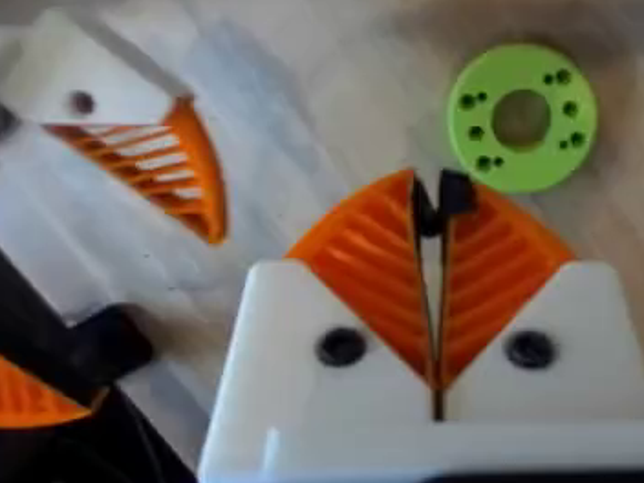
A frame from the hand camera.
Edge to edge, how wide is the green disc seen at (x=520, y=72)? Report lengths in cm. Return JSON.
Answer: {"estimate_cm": 8.8}
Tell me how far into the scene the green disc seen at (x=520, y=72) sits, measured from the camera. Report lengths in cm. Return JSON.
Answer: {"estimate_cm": 39.5}
